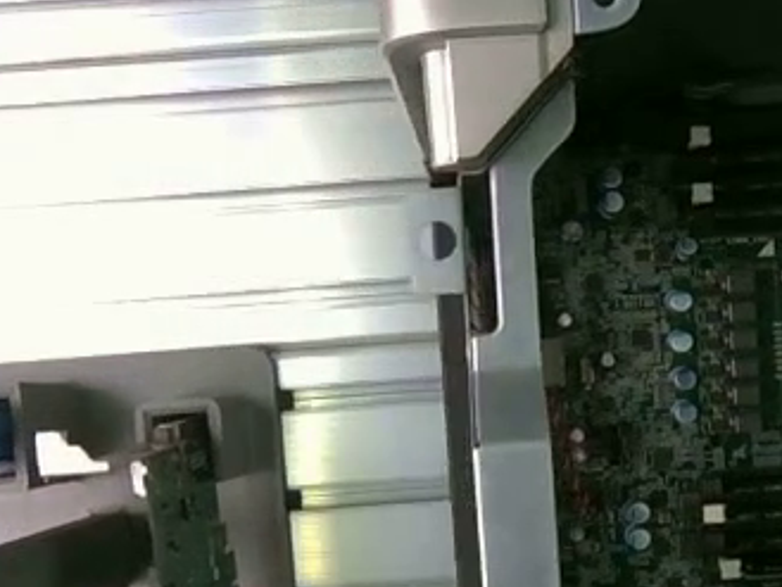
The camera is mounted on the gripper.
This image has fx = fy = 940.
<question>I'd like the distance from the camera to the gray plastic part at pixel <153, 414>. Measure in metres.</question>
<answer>0.326 metres or so.</answer>
